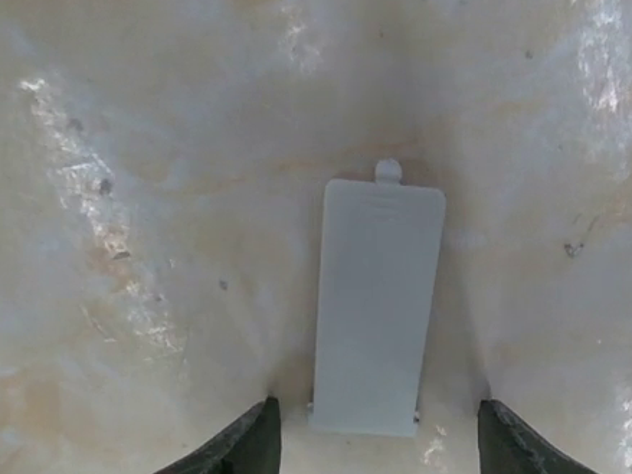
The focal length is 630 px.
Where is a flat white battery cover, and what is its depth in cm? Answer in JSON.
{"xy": [377, 307], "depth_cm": 13.6}
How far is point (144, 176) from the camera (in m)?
0.122
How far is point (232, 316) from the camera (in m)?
0.137
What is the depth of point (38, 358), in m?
0.142
